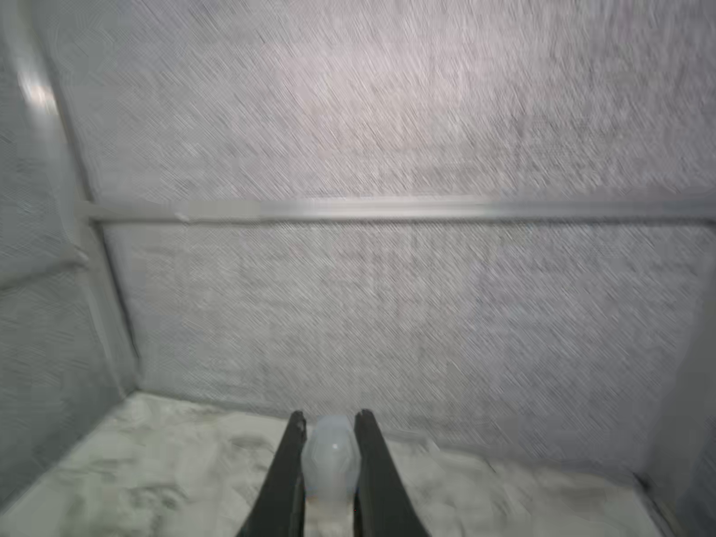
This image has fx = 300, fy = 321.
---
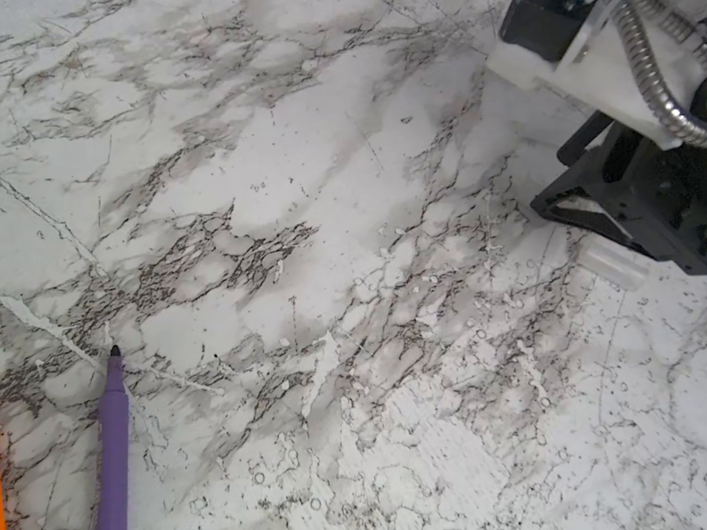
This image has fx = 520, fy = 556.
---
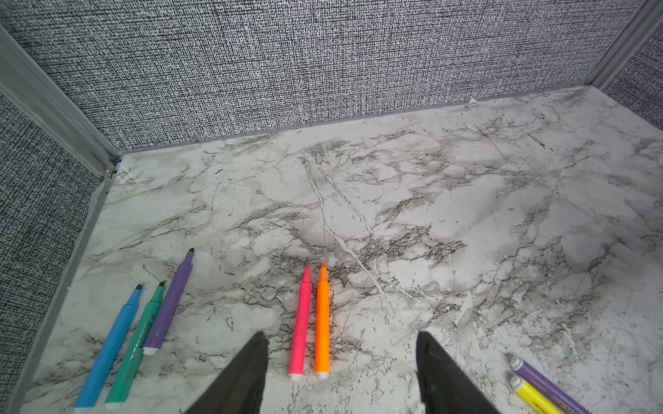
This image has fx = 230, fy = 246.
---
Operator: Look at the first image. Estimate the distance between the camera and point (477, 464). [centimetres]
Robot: The depth of point (477, 464) is 60 centimetres.
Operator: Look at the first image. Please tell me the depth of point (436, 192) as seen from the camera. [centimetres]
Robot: The range from the camera to point (436, 192) is 52 centimetres.
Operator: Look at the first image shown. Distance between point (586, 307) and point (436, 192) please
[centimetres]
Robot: The straight-line distance between point (586, 307) and point (436, 192) is 32 centimetres.
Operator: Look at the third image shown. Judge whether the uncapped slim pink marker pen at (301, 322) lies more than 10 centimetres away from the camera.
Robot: yes
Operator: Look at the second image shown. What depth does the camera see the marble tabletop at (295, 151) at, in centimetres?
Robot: The marble tabletop at (295, 151) has a depth from the camera of 36 centimetres.
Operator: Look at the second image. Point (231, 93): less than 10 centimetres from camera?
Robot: no
